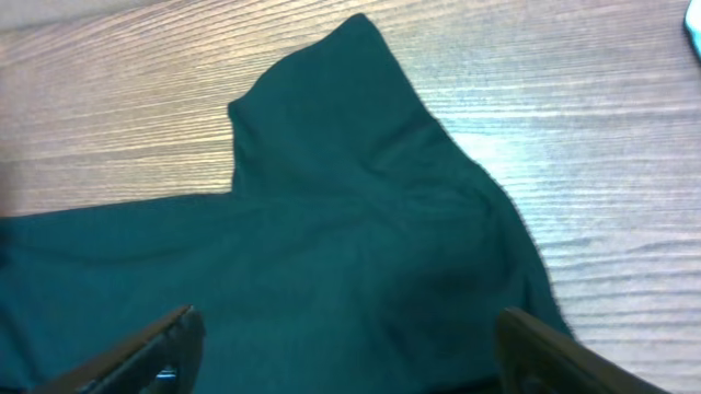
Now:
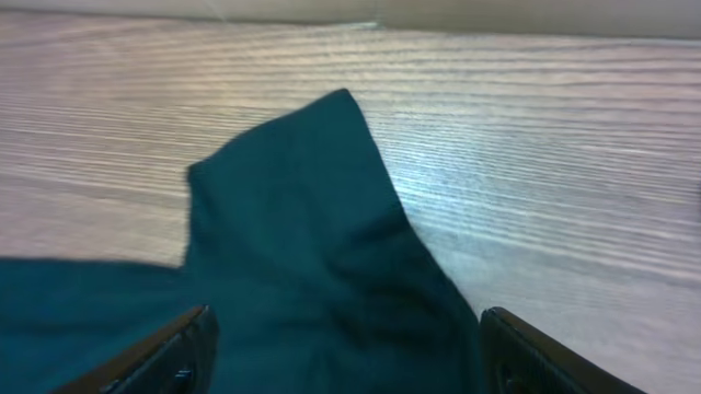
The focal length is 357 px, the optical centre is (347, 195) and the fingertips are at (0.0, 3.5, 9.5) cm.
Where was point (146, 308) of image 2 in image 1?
[205, 233]
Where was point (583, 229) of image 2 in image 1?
[571, 88]
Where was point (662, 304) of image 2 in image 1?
[659, 138]
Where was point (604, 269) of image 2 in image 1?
[598, 120]
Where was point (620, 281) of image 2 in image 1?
[616, 127]
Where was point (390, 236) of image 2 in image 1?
[416, 133]
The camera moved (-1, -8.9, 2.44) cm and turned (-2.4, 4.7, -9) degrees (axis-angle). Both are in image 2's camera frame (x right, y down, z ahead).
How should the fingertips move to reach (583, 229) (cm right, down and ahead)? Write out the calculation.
Same point in image 1: (571, 88)
Lens distortion: small
Without the rotation = (571, 88) rotated by (2.4, -4.7, 9) degrees = (549, 110)
Parallax in y = 110 − 229 = -119 px
Pixels from centre = 110 − 195 = -85 px
Depth = (focal length × move down − pixels from centre × move ahead) ÷ parallax = (357 × (-8.9) − (-85) × 2.44) ÷ (-119) = (-3177.3 − (-207.4)) ÷ (-119) = -2969.9 ÷ (-119) = 25.0 cm
Right of the camera ≈ 16.7 cm
Down from the camera ≈ 2.4 cm
From the fingertips = (right, down, depth) − fingertips = (16.7, 2.4, 25.0) − (0.0, 3.5, 9.5) = (16.7, -1.1, 15.5) cm
Is that point where the fingertips would close? no
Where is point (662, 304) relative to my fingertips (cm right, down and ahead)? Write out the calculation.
Same point in image 1: (659, 138)
Lens distortion: small
Without the rotation = (659, 138) rotated by (2.4, -4.7, 9) degrees = (618, 171)
Parallax in y = 171 − 304 = -133 px
Pixels from centre = 171 − 195 = -24 px
Depth = (focal length × move down − pixels from centre × move ahead) ÷ parallax = (357 × (-8.9) − (-24) × 2.44) ÷ (-133) = (-3177.3 − (-58.56)) ÷ (-133) = -3118.74 ÷ (-133) = 23.4 cm
Right of the camera ≈ 20.9 cm
Down from the camera ≈ 7.3 cm
From the fingertips = (right, down, depth) − fingertips = (20.9, 7.3, 23.4) − (0.0, 3.5, 9.5) = (20.9, 3.8, 13.9) cm
Is that point where the fingertips would close? no
